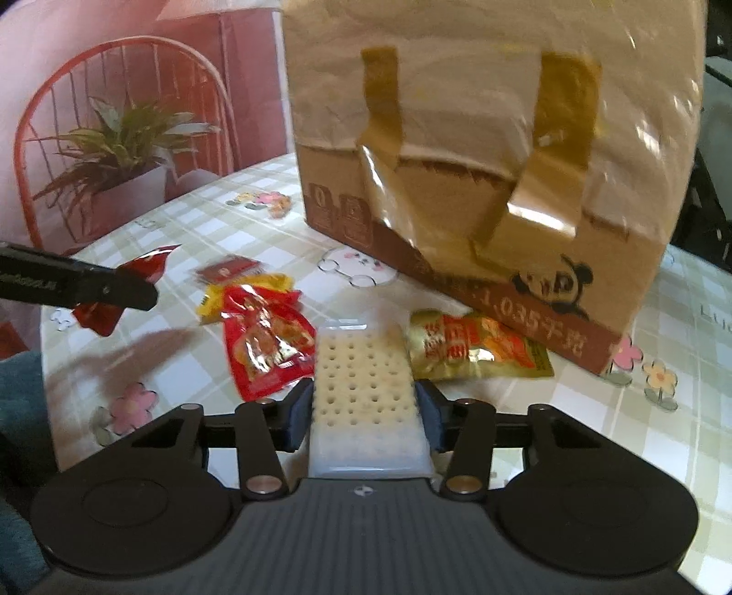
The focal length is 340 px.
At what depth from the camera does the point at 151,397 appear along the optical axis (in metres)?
0.179

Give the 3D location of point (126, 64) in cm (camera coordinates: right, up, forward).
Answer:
(-37.4, 37.5, 33.5)

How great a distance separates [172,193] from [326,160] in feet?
1.336

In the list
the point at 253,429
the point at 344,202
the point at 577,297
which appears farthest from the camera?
the point at 344,202

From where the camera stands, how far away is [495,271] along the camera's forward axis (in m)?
0.150

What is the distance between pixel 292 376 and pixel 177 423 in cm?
11.1

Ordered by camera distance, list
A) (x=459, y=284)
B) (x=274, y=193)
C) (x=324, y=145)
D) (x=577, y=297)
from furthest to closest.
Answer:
(x=274, y=193) > (x=324, y=145) > (x=459, y=284) > (x=577, y=297)

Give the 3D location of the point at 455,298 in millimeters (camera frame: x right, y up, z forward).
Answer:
(62, 3, 228)

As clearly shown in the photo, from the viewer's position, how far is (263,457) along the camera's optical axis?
2.61 inches

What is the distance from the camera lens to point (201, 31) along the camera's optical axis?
0.388 metres

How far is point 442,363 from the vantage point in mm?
185

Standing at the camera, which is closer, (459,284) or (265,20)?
(459,284)

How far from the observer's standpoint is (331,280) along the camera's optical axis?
26.0cm

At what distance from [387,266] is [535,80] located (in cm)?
18.0

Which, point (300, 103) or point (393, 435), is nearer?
point (393, 435)

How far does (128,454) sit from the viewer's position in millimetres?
56

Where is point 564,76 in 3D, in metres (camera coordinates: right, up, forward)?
(0.085, 0.096, 0.102)

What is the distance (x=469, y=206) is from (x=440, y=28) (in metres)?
0.101

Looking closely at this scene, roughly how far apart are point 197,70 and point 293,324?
52.0cm

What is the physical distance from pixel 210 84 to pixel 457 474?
640 millimetres

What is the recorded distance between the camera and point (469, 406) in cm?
9.2

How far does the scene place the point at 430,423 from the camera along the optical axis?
0.107 m
